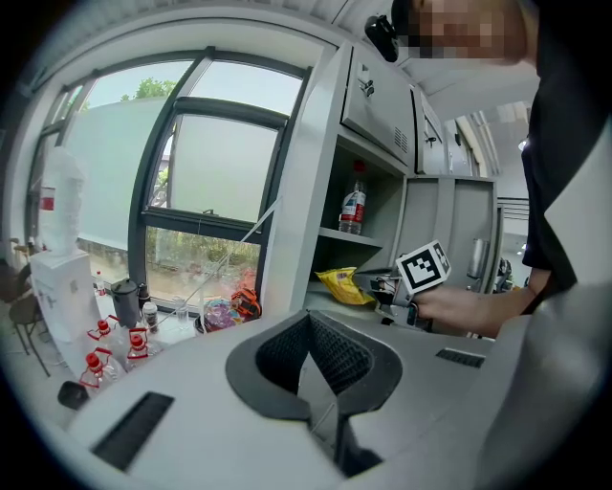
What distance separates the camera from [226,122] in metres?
0.818

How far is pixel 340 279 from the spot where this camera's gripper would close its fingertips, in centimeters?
24.8

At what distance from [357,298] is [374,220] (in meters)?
0.289

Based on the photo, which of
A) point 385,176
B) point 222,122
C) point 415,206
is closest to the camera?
point 415,206

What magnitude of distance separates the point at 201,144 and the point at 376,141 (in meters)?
1.171

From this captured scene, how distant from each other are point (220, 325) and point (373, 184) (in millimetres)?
1030

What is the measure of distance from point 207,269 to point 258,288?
403 millimetres

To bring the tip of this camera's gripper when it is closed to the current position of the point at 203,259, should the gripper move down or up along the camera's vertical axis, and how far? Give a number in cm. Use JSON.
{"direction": "down", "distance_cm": 7.0}

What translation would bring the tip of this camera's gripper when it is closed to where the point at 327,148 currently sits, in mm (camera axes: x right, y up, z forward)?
(36, 252, 163)

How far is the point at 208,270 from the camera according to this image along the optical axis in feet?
3.016

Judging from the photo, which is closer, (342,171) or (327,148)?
(327,148)

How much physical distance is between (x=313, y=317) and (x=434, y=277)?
0.216 metres

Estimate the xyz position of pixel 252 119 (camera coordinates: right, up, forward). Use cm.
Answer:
(-40.0, 91.8, 84.4)

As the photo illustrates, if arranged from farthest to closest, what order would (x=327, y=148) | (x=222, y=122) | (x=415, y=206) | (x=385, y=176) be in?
(x=222, y=122)
(x=385, y=176)
(x=415, y=206)
(x=327, y=148)

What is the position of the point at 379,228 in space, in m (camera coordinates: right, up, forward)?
(0.247, 0.049, 0.462)

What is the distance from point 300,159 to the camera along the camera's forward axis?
0.420 m

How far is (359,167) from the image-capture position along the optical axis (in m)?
0.416

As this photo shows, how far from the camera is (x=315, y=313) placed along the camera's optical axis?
9.9cm

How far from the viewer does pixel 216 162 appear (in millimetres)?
854

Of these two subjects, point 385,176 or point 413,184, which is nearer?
point 413,184

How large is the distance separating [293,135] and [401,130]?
763 millimetres

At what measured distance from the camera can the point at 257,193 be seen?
0.959 metres

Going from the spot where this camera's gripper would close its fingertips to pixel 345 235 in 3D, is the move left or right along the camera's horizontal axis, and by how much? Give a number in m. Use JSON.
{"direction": "right", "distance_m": 0.098}

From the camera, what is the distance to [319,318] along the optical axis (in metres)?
0.093

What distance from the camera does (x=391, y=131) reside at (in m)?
0.317

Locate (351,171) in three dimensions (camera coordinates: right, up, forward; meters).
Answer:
(0.146, 0.232, 0.434)

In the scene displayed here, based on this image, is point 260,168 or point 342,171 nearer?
point 342,171
